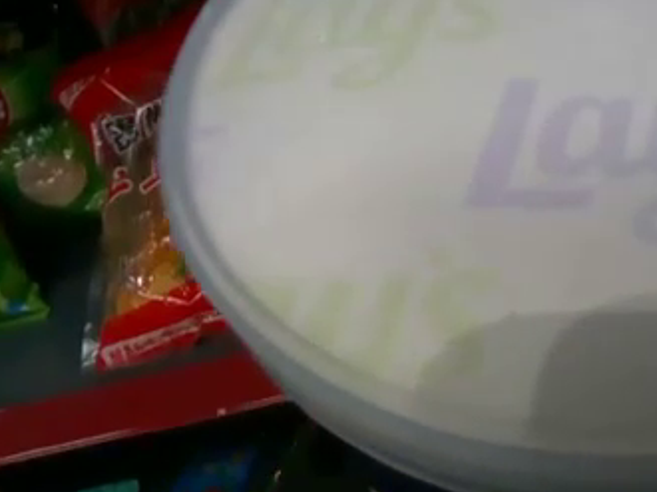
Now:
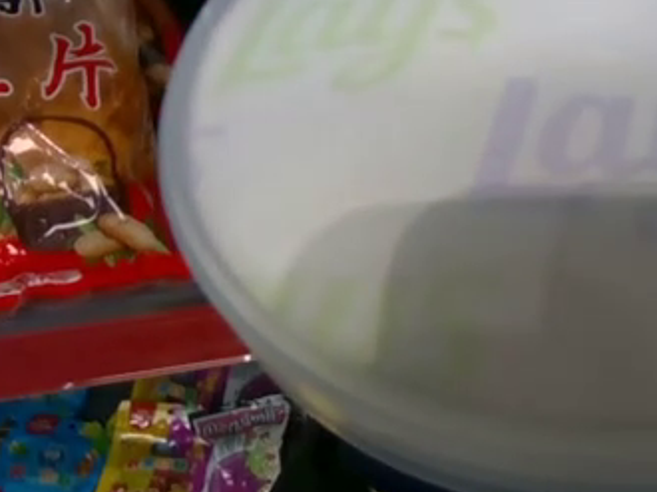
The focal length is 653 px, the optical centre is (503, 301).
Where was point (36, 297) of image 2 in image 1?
[208, 332]
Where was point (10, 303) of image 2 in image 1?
[190, 339]
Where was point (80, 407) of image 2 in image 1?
[244, 480]
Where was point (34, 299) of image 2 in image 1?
[207, 334]
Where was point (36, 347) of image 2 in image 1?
[208, 374]
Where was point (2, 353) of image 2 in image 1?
[183, 381]
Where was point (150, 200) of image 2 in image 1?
hidden
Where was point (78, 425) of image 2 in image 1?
out of view
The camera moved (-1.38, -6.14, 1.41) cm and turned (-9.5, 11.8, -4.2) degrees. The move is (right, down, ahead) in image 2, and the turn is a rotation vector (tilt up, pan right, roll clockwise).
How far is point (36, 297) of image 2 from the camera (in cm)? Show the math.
Match in image 1: (208, 332)
Lens distortion: small
With the camera's turn undone = (208, 332) rotated by (9.5, -11.8, 4.2) degrees = (25, 190)
Shift in y = 190 - 297 = -107 px
Pixels from centre = 190 - 301 = -111 px
Depth = (focal length · move down - pixels from centre · move ahead) / shift = (653 · (-6.14) - (-111) · 1.41) / (-107) = (-4009.42 - (-156.51)) / (-107) = -3852.91 / (-107) = 36.0 cm
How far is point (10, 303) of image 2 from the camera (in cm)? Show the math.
Match in image 1: (190, 339)
Lens distortion: small
With the camera's turn undone = (190, 339) rotated by (9.5, -11.8, 4.2) degrees = (2, 196)
Shift in y = 196 - 303 = -107 px
Pixels from centre = 196 - 301 = -105 px
Depth = (focal length · move down - pixels from centre · move ahead) / shift = (653 · (-6.14) - (-105) · 1.41) / (-107) = (-4009.42 - (-148.05)) / (-107) = -3861.37 / (-107) = 36.1 cm
